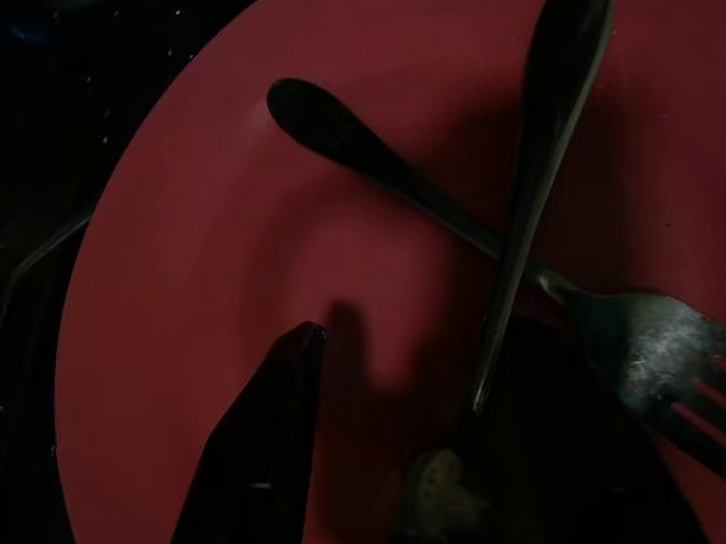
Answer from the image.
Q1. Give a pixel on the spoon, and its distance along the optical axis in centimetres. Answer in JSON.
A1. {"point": [544, 161], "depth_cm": 10.1}

